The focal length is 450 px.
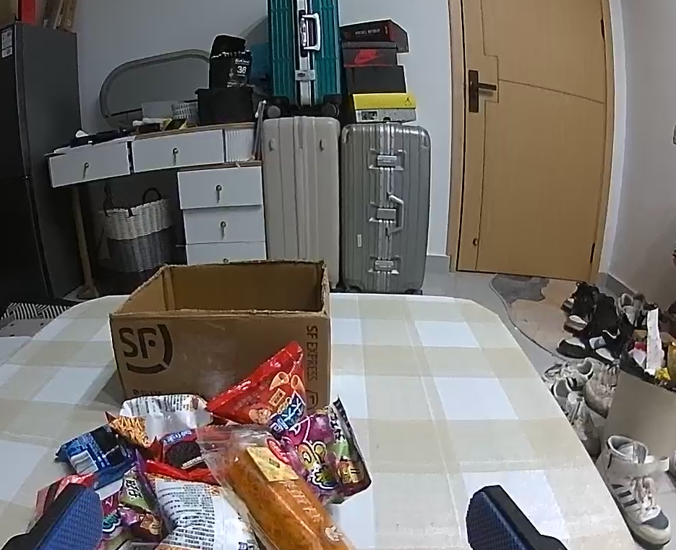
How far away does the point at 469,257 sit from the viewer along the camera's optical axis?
257.2 cm

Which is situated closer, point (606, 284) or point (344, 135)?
point (344, 135)

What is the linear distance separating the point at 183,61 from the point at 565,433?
2348mm

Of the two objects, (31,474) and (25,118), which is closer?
(31,474)

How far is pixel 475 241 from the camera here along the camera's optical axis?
2529 millimetres

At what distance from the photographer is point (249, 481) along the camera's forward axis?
0.876 ft

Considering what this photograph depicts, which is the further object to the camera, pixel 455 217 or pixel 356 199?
pixel 455 217

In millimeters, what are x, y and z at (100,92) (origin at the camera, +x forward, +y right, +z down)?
(2165, -1308, -1135)

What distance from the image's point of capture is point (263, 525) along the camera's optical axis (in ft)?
0.829

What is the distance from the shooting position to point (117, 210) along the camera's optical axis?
1.914 meters

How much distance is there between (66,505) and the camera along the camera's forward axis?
0.082 m

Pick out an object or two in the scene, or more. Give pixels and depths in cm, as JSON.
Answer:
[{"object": "orange packet", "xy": [289, 516], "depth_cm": 24.7}, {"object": "white-and-red packet", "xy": [207, 546], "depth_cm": 22.6}, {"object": "bin", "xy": [655, 400], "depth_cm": 87.7}]

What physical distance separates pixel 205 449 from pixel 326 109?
1803mm

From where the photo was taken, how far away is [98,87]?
7.090 ft

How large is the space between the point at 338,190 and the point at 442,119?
2.837 ft

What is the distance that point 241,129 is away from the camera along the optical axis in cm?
184.0

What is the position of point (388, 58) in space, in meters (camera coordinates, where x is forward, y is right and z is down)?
(1.907, 0.257, -1.022)

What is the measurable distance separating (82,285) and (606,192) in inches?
125.10
